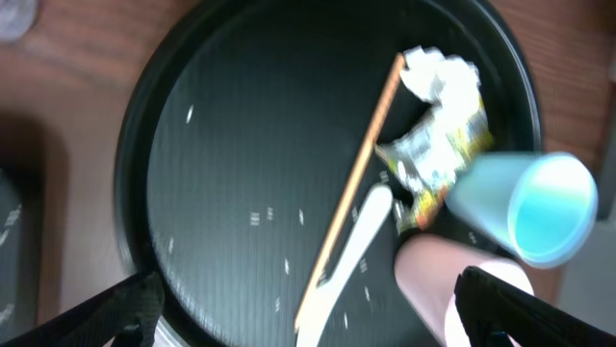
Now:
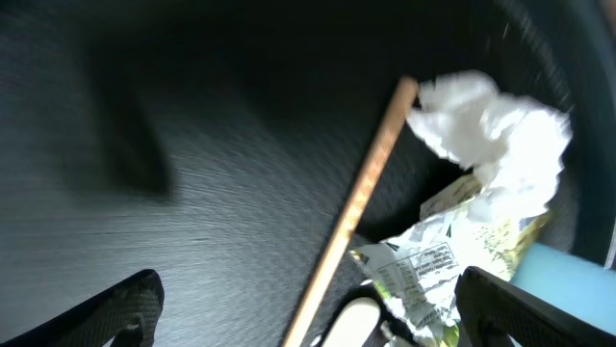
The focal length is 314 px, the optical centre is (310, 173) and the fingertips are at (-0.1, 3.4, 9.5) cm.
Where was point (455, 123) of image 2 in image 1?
[425, 77]
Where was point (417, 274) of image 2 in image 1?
[412, 158]
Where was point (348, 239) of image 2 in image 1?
[373, 143]
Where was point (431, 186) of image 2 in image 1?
[416, 117]
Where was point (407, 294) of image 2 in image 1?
[407, 169]
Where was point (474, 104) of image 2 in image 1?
[433, 65]
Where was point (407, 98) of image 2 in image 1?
[400, 64]
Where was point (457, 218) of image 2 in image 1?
[431, 126]
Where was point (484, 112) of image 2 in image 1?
[437, 67]
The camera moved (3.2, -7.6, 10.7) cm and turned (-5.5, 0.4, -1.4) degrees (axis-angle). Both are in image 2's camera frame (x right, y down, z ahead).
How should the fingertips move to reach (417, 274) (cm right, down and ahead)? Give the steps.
In image 1: (412, 158)
Lens distortion: small
Corrected for the turn = (412, 158) rotated by (5.5, -0.4, 1.4) degrees = (411, 130)
Parallax in y = 130 - 274 = -144 px
Pixels from centre = 130 - 173 = -43 px
Depth = (focal length * move down - pixels from centre * move ahead) / parallax = (314 * (-7.6) - (-43) * 10.7) / (-144) = (-2386.4 - (-460.1)) / (-144) = -1926.3 / (-144) = 13.4 cm
Right of the camera = (x - centre x) * depth / focal length = (417 - 310) * 13.4 / 314 = 4.6 cm
Down from the camera = (y - centre y) * depth / focal length = (274 - 173) * 13.4 / 314 = 4.3 cm
Offset = (right, down, depth) - fingertips = (4.6, 4.3, 13.4) - (-0.1, 3.4, 9.5) = (4.7, 0.9, 3.9) cm
Would closing now pinch that exact spot? no
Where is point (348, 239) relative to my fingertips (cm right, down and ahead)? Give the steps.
In image 1: (373, 143)
Lens distortion: small
Corrected for the turn = (373, 143) rotated by (5.5, -0.4, 1.4) degrees = (373, 114)
Parallax in y = 114 - 239 = -125 px
Pixels from centre = 114 - 173 = -59 px
Depth = (focal length * move down - pixels from centre * move ahead) / parallax = (314 * (-7.6) - (-59) * 10.7) / (-125) = (-2386.4 - (-631.3)) / (-125) = -1755.1 / (-125) = 14.0 cm
Right of the camera = (x - centre x) * depth / focal length = (348 - 310) * 14.0 / 314 = 1.7 cm
Down from the camera = (y - centre y) * depth / focal length = (239 - 173) * 14.0 / 314 = 2.9 cm
Offset = (right, down, depth) - fingertips = (1.7, 2.9, 14.0) - (-0.1, 3.4, 9.5) = (1.8, -0.5, 4.5) cm
Would closing now pinch that exact spot? no
